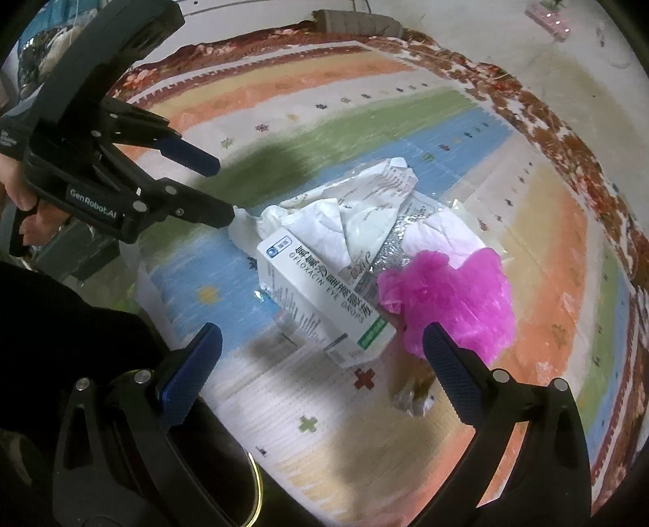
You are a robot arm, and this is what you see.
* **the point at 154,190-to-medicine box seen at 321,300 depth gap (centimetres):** 4.3
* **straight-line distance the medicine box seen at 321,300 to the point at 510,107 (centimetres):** 92.4
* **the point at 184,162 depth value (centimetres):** 17.3
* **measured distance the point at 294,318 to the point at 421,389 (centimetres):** 11.8
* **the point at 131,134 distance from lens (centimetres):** 12.5
